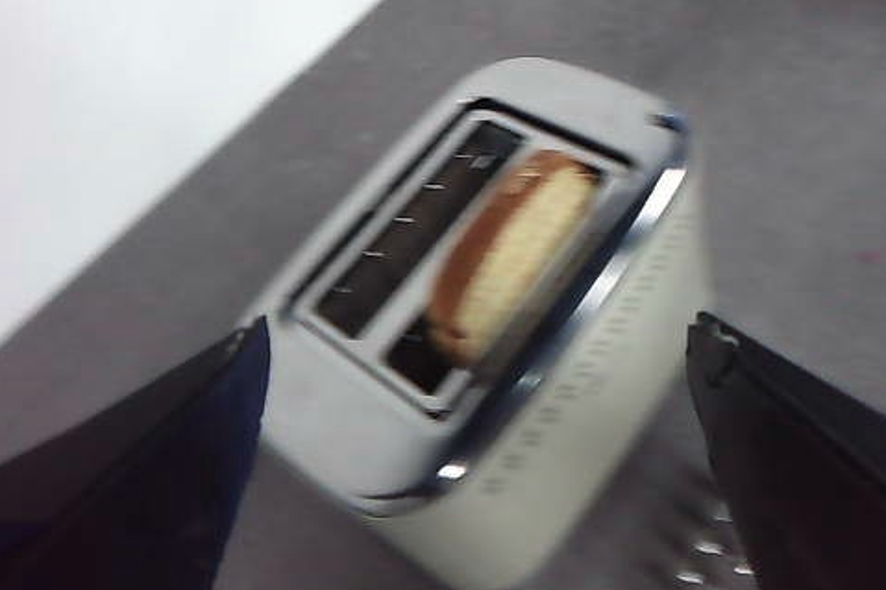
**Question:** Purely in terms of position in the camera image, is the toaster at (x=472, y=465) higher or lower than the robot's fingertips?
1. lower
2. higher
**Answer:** 1. lower

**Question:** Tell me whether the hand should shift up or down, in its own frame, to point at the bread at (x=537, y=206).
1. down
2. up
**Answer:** 1. down

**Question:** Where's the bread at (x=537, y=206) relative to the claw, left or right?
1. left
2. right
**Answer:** 2. right

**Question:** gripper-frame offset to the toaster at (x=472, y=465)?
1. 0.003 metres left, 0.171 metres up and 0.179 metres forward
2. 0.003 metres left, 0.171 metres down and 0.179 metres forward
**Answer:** 2. 0.003 metres left, 0.171 metres down and 0.179 metres forward

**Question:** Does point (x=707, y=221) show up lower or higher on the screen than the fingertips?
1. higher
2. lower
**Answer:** 1. higher

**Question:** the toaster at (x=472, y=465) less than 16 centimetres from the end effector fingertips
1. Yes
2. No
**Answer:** 2. No

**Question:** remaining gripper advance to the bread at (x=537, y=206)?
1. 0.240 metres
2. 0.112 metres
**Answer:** 1. 0.240 metres

